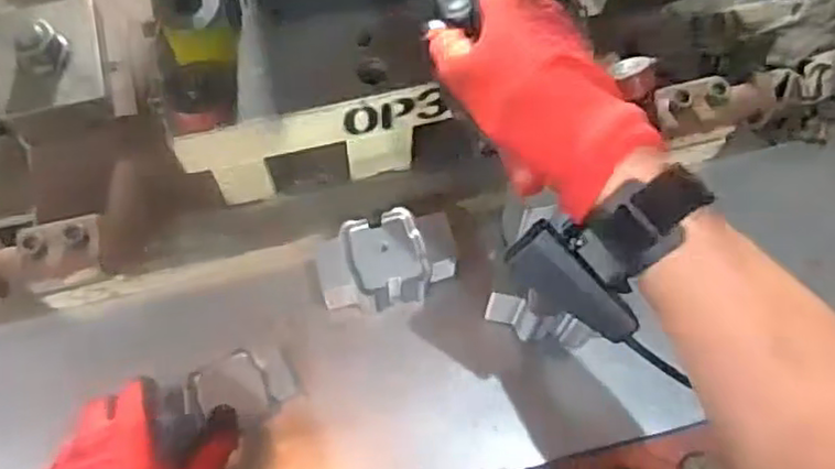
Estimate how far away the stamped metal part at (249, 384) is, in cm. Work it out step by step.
Edges: (184, 384), (300, 384)
Actual size ~ 8.4 cm
Size in pixels = 300 - 184 = 116 px
Focal length ~ 740 px
Distance from the camera = focal length * actual size / size in pixels = 740 * 8.4 / 116 = 53.6 cm
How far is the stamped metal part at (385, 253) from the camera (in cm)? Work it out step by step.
Edges: (313, 259), (456, 259)
Actual size ~ 10.9 cm
Size in pixels = 456 - 313 = 143 px
Distance from the camera = focal length * actual size / size in pixels = 740 * 10.9 / 143 = 56.4 cm
